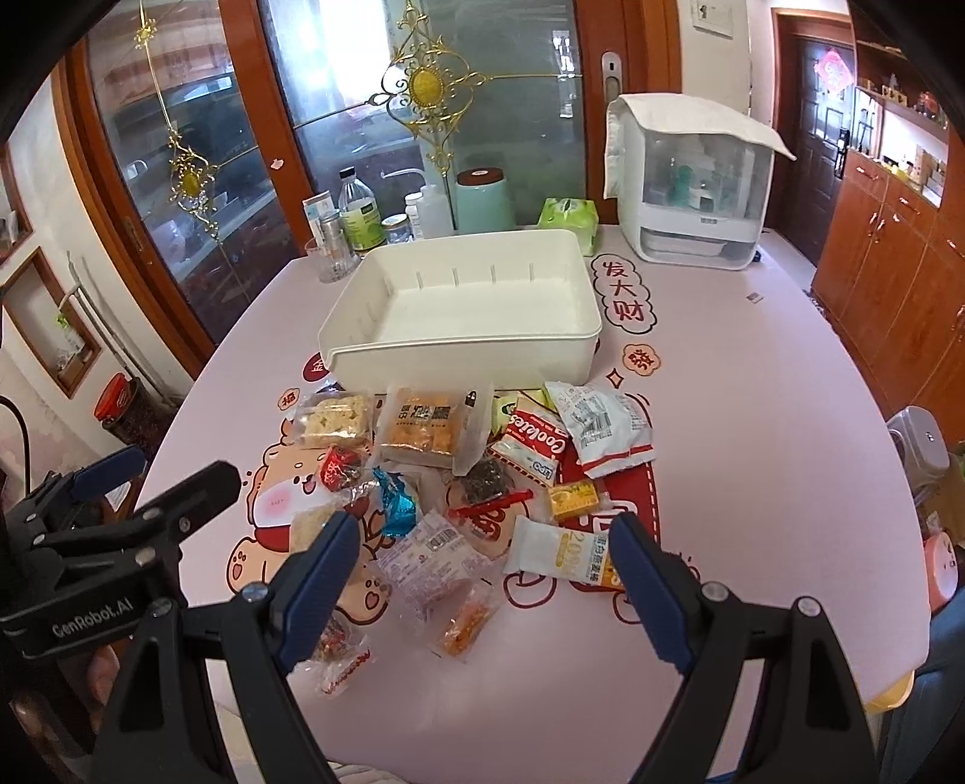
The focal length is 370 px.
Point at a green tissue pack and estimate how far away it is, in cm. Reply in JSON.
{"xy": [567, 221], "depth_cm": 54.6}
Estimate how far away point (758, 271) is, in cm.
52.5
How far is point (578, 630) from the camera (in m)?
0.26
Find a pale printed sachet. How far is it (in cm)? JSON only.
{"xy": [432, 558], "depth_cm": 27.1}
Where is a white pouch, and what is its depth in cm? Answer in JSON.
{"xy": [604, 426], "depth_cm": 31.4}
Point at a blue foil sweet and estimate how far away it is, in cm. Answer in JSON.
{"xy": [395, 501], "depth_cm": 31.4}
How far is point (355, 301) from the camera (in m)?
0.47
